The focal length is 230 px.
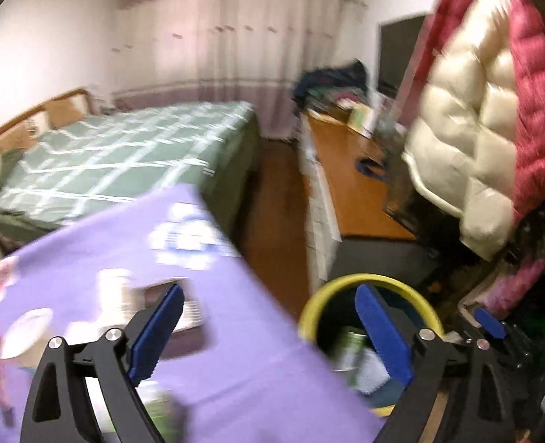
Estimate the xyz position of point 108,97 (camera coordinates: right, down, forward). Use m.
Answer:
(-2.256, -1.744, 2.245)

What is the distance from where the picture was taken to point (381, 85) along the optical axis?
1.285 metres

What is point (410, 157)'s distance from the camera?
509 millimetres

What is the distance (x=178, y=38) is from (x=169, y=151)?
2.264 metres

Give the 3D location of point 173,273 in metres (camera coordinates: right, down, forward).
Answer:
(-0.132, 0.069, 0.282)

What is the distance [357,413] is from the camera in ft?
0.514

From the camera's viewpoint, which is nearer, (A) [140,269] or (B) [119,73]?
(A) [140,269]

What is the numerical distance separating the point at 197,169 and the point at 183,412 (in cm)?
82.1

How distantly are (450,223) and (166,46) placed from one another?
3.244m

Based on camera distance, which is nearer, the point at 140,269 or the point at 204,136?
the point at 140,269

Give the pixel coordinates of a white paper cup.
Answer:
(25, 335)

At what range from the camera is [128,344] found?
0.198 feet

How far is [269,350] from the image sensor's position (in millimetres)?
215

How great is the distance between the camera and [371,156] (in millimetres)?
1108

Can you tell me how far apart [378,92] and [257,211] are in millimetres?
1264

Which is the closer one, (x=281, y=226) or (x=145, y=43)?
(x=281, y=226)

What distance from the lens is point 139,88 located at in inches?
92.21

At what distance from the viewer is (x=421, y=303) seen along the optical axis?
30.9 centimetres
